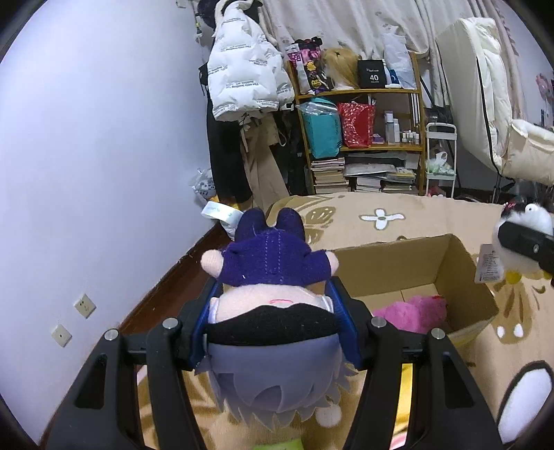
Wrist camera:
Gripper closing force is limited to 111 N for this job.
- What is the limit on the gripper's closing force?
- 111 N
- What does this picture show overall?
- A black gripper holds a plush toy with a purple top above a patterned floor covering, with an open cardboard box, a shelf of bags and papers, and a hanging puffer jacket behind it.
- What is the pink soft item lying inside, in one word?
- Box
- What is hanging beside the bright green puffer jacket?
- The puffer jacket is white, with dark clothing beside it.
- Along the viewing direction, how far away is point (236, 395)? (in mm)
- roughly 70 millimetres
